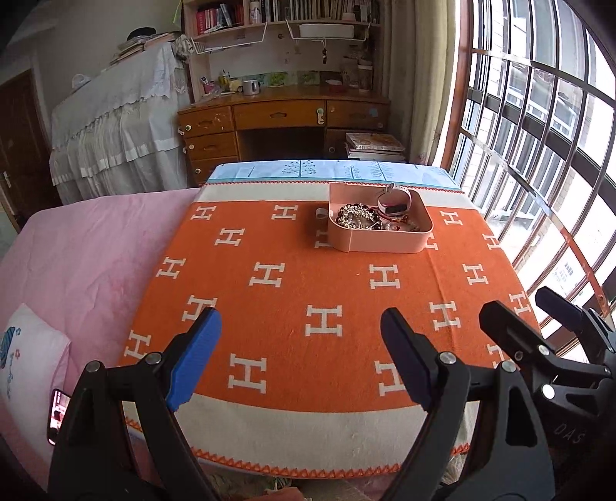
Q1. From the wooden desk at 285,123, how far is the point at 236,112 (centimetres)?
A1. 27.8 centimetres

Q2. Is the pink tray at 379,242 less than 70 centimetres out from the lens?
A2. Yes

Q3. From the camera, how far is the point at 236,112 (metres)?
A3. 1.124 metres

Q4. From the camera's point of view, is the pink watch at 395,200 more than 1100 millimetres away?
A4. No

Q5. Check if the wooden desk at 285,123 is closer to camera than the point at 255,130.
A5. Yes

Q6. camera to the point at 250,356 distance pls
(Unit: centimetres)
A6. 25.9 centimetres

